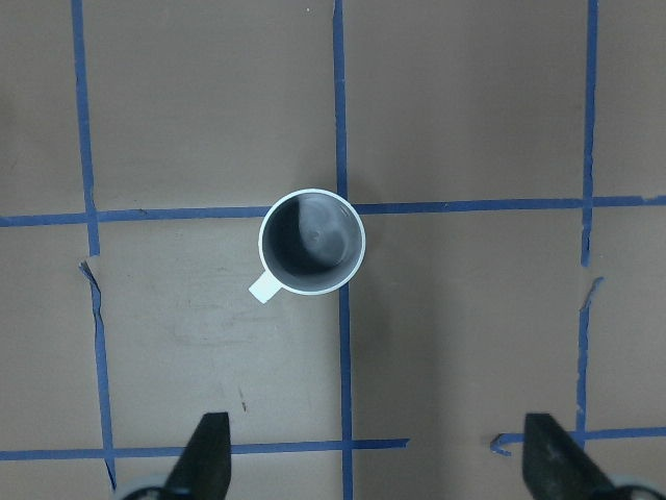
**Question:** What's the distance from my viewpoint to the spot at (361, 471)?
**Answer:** roughly 49.5 centimetres

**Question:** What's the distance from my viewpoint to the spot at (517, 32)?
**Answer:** roughly 45.4 centimetres

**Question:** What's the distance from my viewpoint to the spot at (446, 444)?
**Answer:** roughly 49.4 centimetres

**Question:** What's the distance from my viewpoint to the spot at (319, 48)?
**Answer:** roughly 45.2 centimetres

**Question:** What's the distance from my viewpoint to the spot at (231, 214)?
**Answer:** roughly 46.5 centimetres

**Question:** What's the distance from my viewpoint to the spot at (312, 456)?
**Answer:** roughly 49.3 centimetres

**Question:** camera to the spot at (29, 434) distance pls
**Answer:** roughly 48.3 centimetres

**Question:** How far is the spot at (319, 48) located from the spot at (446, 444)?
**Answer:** roughly 41.0 centimetres

